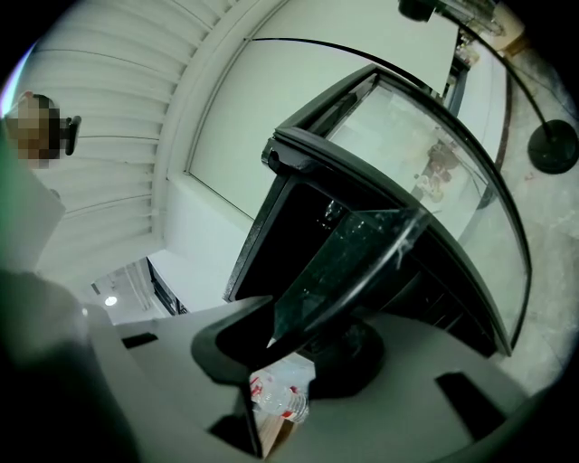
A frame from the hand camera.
shallower of the point at <251, 263> and the point at <273, 164> = point at <273, 164>
depth to the point at <216, 286> (meters) = 1.411
the point at <260, 148> depth value (meters) = 1.018
the point at <201, 240> depth estimate (meters) = 1.289
lens-to-point at <263, 123> distance (meters) = 0.948
3D distance between the point at <260, 148> and the point at <217, 167> (meters) = 0.510
